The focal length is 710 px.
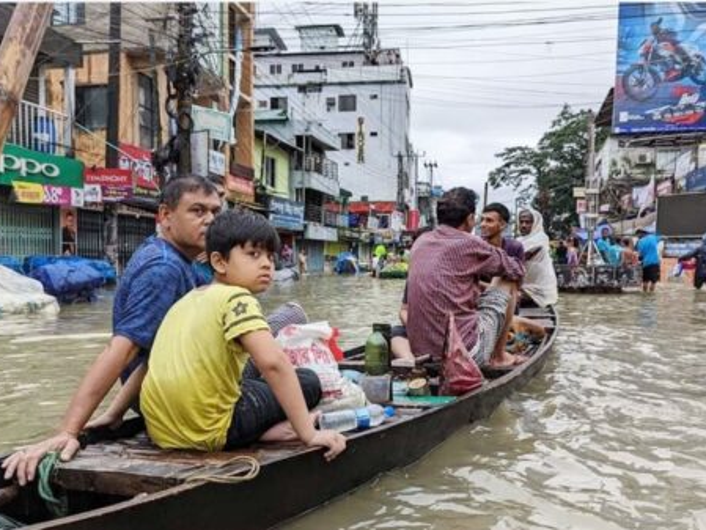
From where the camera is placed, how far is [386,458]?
4.03m

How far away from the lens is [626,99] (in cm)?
3047

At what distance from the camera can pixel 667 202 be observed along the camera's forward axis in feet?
81.7

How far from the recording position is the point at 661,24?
29271 millimetres

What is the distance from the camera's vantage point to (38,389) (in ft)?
21.7

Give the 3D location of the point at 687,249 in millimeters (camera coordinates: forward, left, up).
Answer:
(25012, -11527, 541)

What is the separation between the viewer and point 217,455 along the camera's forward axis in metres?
3.16

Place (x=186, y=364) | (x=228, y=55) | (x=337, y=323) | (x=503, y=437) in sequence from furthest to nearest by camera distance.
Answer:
(x=228, y=55) → (x=337, y=323) → (x=503, y=437) → (x=186, y=364)

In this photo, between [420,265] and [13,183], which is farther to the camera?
[13,183]

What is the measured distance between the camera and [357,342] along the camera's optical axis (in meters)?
10.2

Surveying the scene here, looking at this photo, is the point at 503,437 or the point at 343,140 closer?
the point at 503,437

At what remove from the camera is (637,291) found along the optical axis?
19.9 m

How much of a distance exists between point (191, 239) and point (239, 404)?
894 mm

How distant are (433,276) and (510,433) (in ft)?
4.20

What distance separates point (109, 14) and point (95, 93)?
217 centimetres

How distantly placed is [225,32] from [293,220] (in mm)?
10919

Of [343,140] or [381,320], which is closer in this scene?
[381,320]

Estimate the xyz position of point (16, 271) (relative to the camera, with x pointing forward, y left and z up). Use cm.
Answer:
(1362, 657, -12)

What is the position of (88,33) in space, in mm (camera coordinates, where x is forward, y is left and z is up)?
(18725, 7057, 6174)

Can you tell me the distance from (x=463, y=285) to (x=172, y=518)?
3064 millimetres

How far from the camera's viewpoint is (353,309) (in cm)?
1573

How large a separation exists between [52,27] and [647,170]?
99.1ft

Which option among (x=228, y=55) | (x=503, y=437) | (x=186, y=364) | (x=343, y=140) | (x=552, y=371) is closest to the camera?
(x=186, y=364)
